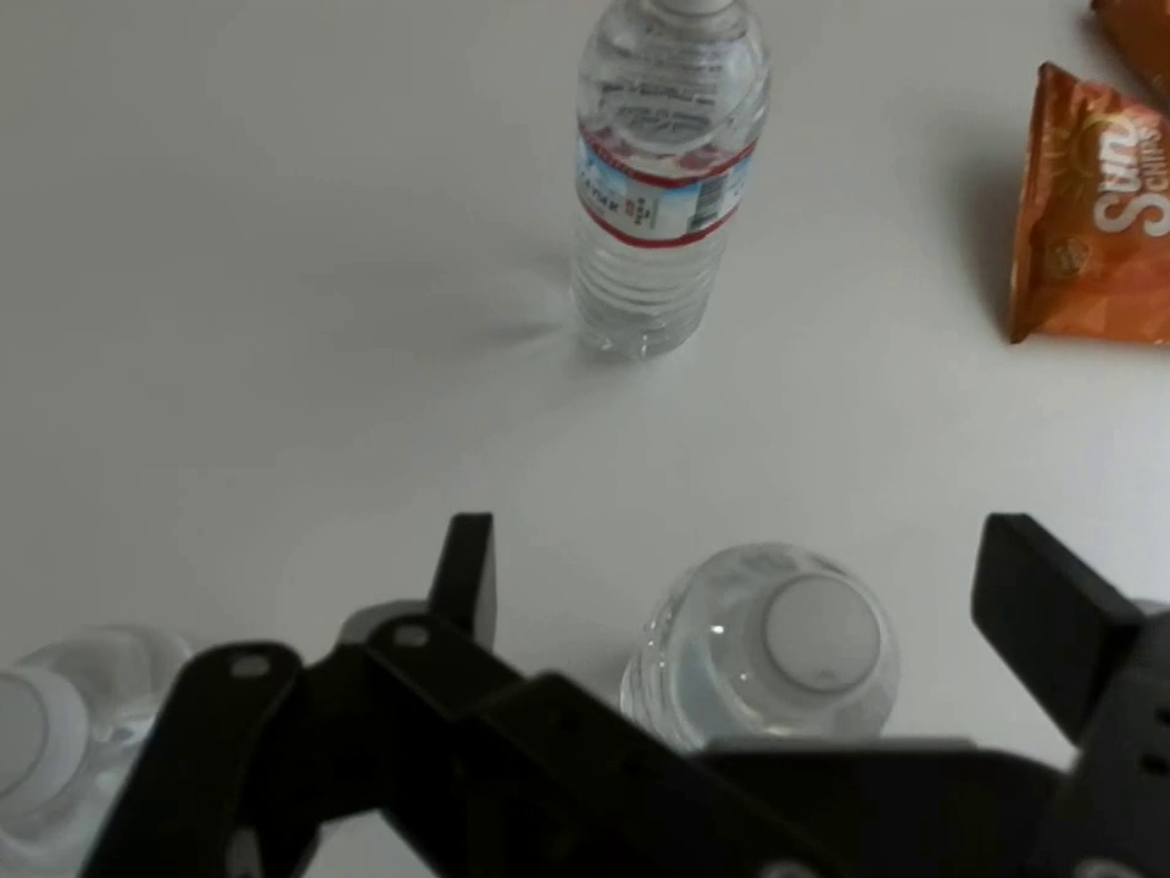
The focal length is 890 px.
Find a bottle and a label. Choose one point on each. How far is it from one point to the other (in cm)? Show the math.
Bottle: pixel (673, 68), depth ≈ 26.5 cm
Label: pixel (657, 211), depth ≈ 30.7 cm
Difference in the image plane ≈ 3.1 cm
Depth difference = 30.7 − 26.5 = 4.2 cm
Distance = √(difference in the image plane² + depth difference²) = √(3.1² + 4.2²) = 5.2 cm
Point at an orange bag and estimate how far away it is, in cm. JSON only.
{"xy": [1160, 260], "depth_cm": 40.8}
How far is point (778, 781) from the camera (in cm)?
9.2
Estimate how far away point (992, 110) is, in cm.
47.6
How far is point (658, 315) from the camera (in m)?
0.379
